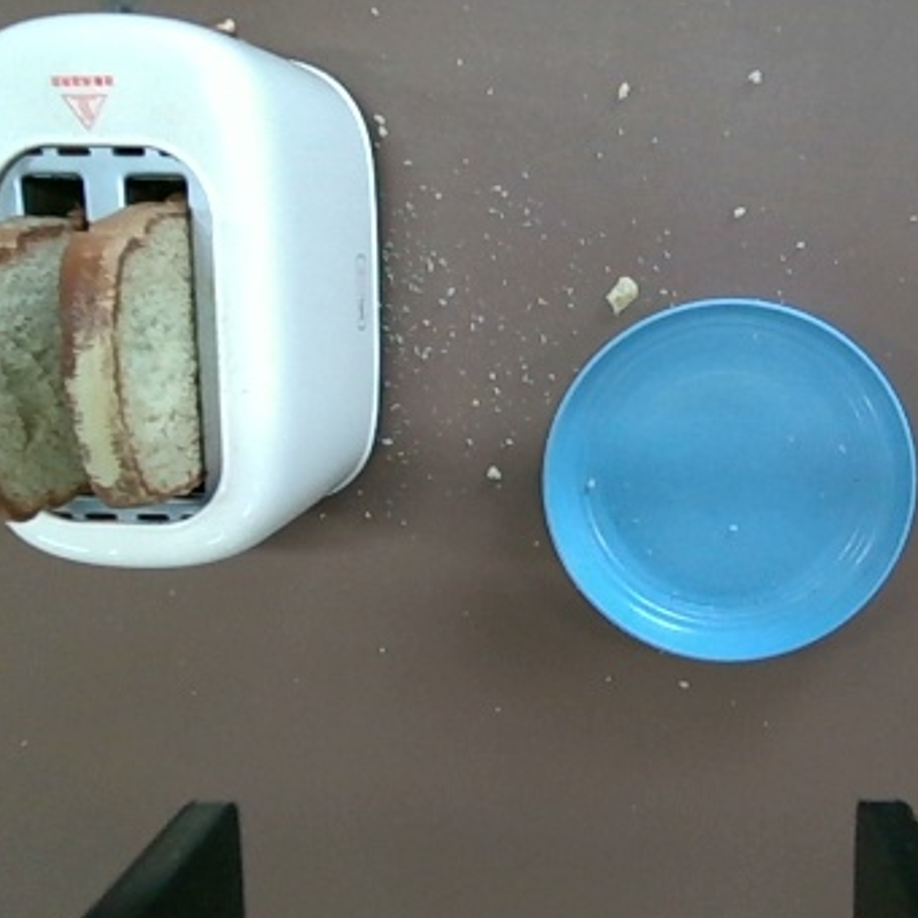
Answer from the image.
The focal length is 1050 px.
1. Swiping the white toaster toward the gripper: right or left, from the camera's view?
right
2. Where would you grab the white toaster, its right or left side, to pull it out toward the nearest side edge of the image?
left
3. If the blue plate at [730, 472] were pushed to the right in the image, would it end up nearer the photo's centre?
no
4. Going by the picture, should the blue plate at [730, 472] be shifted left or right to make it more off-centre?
right
